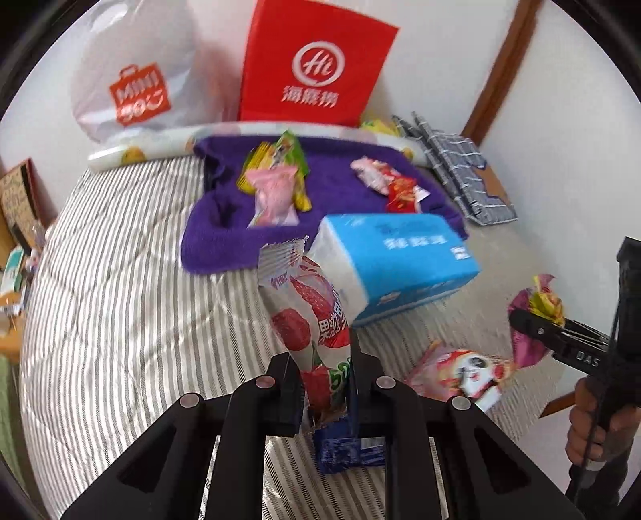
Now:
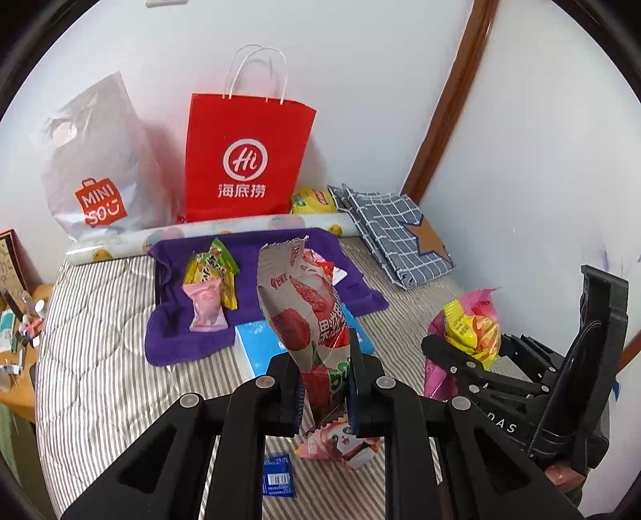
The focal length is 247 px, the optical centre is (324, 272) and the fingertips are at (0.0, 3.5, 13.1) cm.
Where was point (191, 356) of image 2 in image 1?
[249, 261]
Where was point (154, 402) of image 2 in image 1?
[187, 327]
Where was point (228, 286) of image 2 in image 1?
[299, 185]
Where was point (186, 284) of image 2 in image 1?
[250, 169]
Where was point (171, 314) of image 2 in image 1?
[223, 209]
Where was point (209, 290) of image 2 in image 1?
[281, 179]
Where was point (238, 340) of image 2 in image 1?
[327, 235]
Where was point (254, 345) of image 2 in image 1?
[353, 240]
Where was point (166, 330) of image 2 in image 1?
[216, 225]
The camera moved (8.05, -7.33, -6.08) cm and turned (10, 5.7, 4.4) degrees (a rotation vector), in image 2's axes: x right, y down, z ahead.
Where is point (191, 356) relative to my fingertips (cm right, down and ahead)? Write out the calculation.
Same point in image 1: (249, 261)
Lens distortion: too large to triangulate
Depth by eye ≈ 26.2 cm
Right of the camera ≈ -16.4 cm
Down from the camera ≈ 10.4 cm
Offset = (right, down, depth) − fingertips = (-16.4, 10.4, 26.2) − (0.0, 3.5, 13.1) = (-16.4, 6.9, 13.1) cm
If I closed now, would that point be between the fingertips? no
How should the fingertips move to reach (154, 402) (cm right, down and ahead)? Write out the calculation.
Same point in image 1: (187, 327)
Lens distortion: too large to triangulate
Depth by eye ≈ 21.0 cm
Right of the camera ≈ -20.1 cm
Down from the camera ≈ 15.5 cm
Offset = (right, down, depth) − fingertips = (-20.1, 15.5, 21.0) − (0.0, 3.5, 13.1) = (-20.1, 12.0, 7.9) cm
If I closed now, would that point be between the fingertips? no
